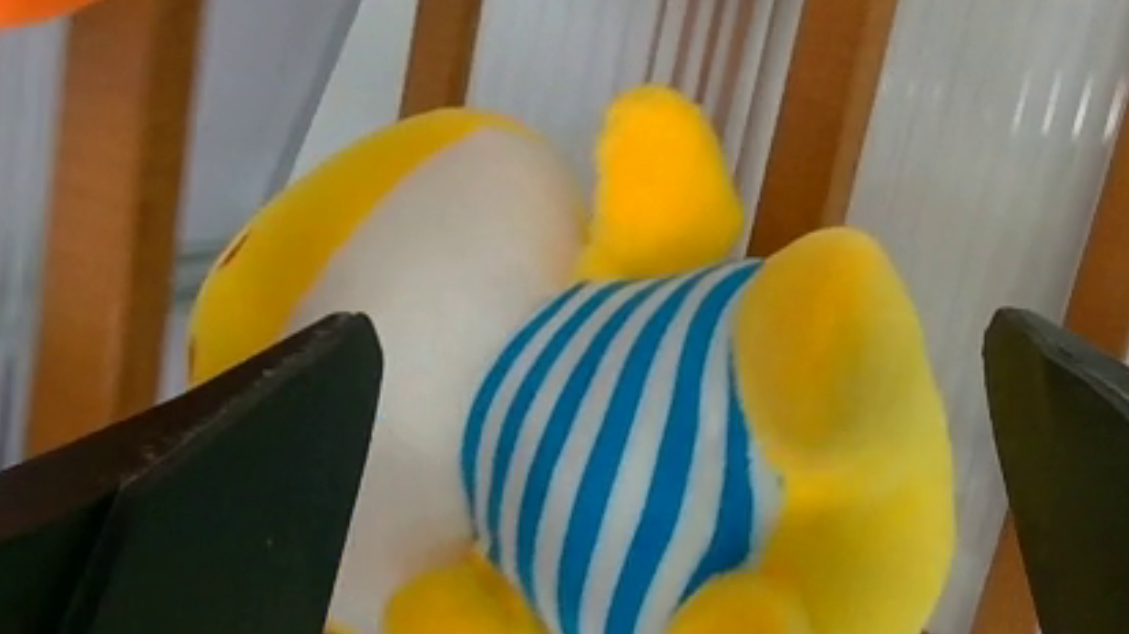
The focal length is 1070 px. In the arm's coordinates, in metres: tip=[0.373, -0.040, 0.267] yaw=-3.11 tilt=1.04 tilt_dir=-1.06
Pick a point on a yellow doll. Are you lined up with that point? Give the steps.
Yellow doll: at (660, 468)
Where the gripper would land if lowered straight down: (759, 328)
Error right in the picture ≈ -0.021 m
Error up in the picture ≈ -0.024 m
Picture right, in the arm's axes = (cos(yaw), sin(yaw)) = (cos(-3.11), sin(-3.11)) = (-1.000, -0.032)
Picture up, in the arm's axes = (-sin(yaw), cos(yaw)) = (0.032, -1.000)
Move = error right × picture right + error up × picture up = -0.021 × (-1.000, -0.032) + (-0.024) × (0.032, -1.000) = (0.020, 0.025) m
Goal = tip + move = (0.373, -0.040) + (0.020, 0.025) = (0.393, -0.015) m
Length of the move = √(0.020² + 0.025²) = 0.032 m
Lined up (within 0.02 m)? 0.032 ≥ 0.02, so no
